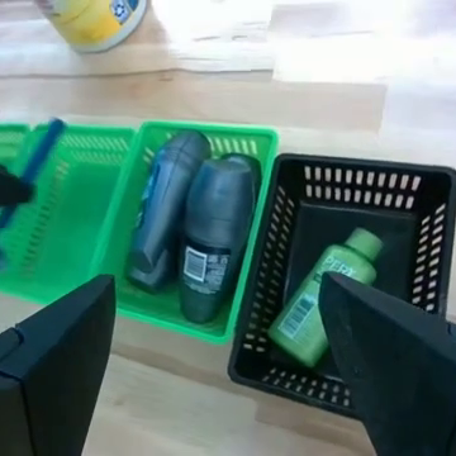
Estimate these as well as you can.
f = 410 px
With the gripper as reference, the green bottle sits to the right.
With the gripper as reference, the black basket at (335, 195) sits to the right.
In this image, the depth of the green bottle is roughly twenty-seven centimetres.
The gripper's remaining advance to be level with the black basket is twenty centimetres.
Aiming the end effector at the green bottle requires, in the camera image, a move down.
